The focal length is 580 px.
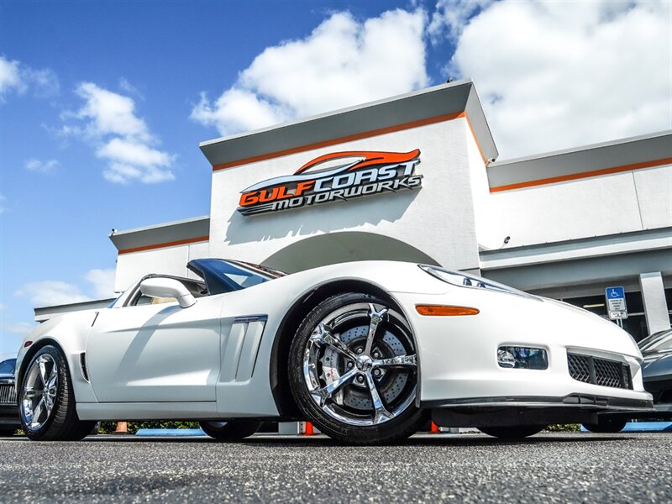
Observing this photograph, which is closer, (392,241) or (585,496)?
(585,496)

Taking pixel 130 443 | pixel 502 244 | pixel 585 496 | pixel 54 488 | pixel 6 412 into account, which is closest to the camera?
pixel 585 496

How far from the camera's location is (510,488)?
1373 millimetres

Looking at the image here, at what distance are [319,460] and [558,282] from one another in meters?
12.6

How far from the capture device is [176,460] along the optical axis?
2.18 meters

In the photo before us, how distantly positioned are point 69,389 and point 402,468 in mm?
3301

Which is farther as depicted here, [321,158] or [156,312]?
[321,158]

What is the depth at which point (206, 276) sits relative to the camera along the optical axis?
12.9 feet

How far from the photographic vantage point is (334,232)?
50.1 feet

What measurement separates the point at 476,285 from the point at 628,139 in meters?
13.8

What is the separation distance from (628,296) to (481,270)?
11.4 ft

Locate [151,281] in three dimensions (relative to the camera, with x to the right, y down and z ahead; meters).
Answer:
(-1.19, 0.19, 3.75)

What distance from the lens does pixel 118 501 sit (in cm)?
128

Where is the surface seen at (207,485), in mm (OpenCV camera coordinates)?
(-331, 599, 1496)

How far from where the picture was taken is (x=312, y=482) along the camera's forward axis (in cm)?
151

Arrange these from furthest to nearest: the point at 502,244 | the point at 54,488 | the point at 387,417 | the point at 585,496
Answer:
the point at 502,244
the point at 387,417
the point at 54,488
the point at 585,496

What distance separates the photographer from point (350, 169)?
15.2 meters

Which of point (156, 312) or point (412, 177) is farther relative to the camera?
point (412, 177)

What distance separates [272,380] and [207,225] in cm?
1644

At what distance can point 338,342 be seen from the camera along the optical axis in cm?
306

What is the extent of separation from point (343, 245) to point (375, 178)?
2150 mm

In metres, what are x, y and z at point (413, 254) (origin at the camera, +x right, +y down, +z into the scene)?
(1.95, 0.05, 14.59)

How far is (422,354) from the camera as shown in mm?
2814
